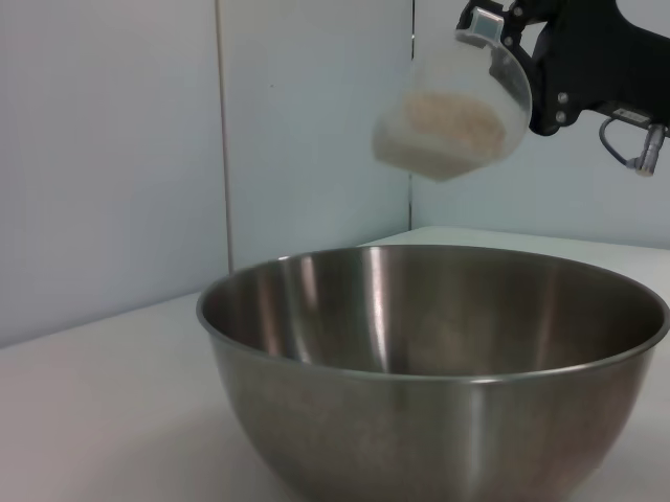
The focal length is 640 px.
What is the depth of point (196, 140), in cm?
63.8
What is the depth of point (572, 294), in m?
0.35
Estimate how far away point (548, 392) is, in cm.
21.5
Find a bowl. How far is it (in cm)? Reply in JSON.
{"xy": [456, 392], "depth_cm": 21.0}
